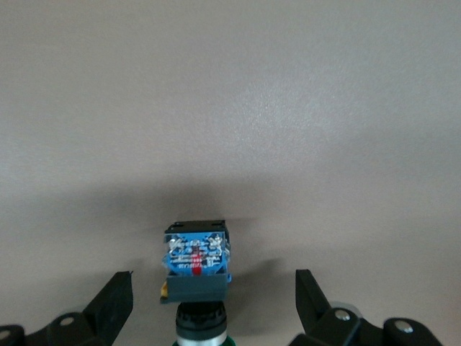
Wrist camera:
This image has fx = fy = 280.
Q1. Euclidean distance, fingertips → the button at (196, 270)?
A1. Looks like 25mm.

